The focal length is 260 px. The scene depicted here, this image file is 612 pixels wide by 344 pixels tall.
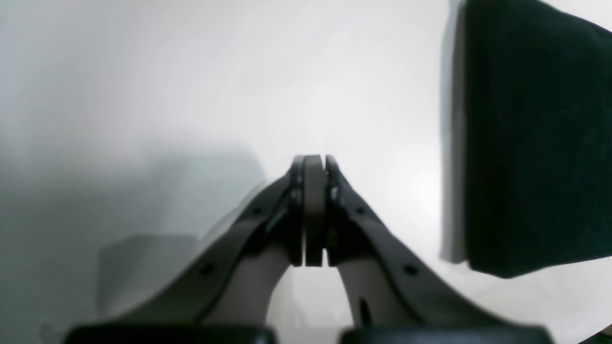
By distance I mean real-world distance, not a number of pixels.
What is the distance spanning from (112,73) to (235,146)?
7.4 centimetres

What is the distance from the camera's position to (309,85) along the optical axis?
0.498 feet

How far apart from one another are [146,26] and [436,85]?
170 mm

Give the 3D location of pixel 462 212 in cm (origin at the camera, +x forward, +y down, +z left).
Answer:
(16.9, 2.4, -9.9)

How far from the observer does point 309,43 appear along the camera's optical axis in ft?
0.494

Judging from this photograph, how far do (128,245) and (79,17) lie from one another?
0.402 feet

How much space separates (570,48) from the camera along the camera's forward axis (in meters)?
0.169

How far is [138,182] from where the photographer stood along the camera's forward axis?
13.8cm

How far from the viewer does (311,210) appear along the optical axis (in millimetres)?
95

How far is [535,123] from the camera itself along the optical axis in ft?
0.559

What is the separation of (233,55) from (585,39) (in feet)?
0.753

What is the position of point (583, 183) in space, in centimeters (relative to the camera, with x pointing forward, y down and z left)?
(17.5, 0.6, -18.7)

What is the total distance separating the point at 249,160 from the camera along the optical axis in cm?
14.8

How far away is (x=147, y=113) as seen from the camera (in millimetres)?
138

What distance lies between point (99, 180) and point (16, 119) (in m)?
0.051

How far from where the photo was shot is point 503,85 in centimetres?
16.6

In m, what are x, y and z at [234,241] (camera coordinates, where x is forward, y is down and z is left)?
(0.072, 0.019, 0.021)
